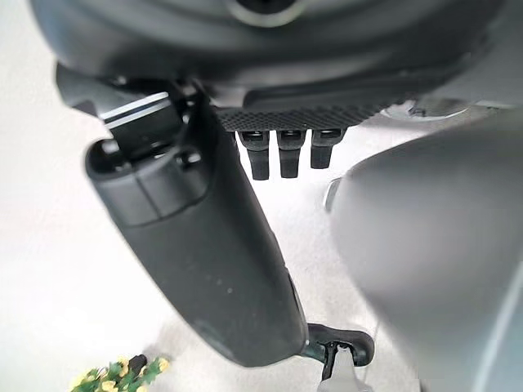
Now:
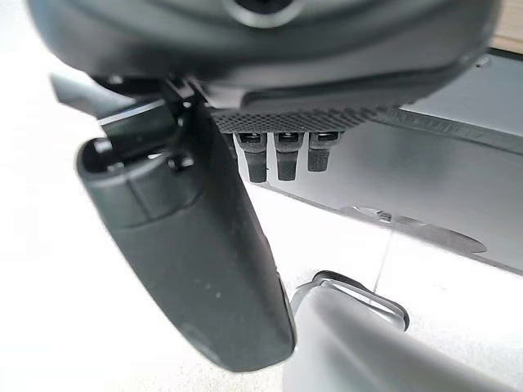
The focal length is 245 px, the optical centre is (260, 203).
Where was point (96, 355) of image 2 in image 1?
[152, 288]
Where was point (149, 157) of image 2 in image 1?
moved
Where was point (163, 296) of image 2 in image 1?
on the gripper
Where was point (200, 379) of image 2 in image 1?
hidden
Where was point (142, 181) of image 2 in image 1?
moved
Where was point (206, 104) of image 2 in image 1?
on the gripper
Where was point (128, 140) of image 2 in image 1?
on the gripper
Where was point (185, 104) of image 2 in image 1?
on the gripper
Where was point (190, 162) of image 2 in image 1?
moved
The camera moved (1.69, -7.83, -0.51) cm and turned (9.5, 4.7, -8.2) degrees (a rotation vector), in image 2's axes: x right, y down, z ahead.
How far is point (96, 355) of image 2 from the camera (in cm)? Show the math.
Same point in image 1: (152, 288)
Lens distortion: small
Corrected for the turn = (152, 288) rotated by (-9.5, -4.7, 8.2) degrees = (102, 321)
Disparity in y = 321 - 355 = -34 px
Pixels from centre = 321 - 203 = 118 px
Depth = (focal length × move down - pixels from centre × move ahead) / disparity = (245 × (-7.83) - 118 × (-0.51)) / (-34) = (-1918.35 - (-60.18)) / (-34) = -1858.17 / (-34) = 54.7 cm
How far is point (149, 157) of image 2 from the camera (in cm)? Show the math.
Same point in image 1: it moved, so can't triangulate
Estimated depth ≈ 5.6 cm
